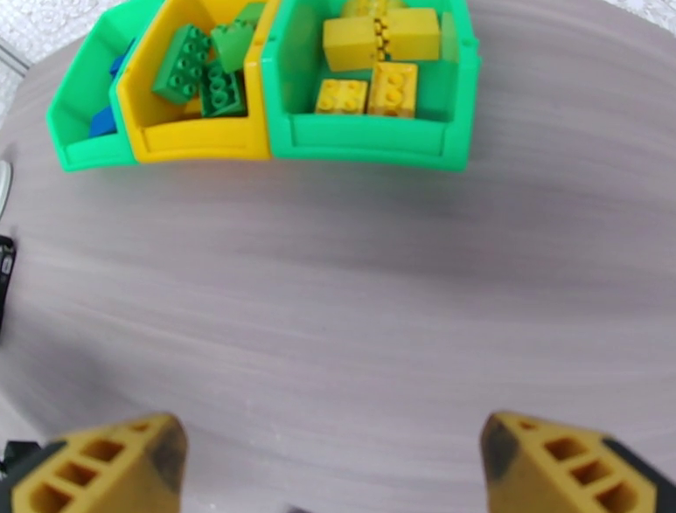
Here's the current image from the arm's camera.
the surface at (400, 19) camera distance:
22.4 cm
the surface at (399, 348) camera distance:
21.6 cm
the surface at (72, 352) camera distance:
26.8 cm
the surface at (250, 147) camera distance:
22.3 cm
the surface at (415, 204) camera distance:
23.1 cm
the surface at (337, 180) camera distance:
24.6 cm
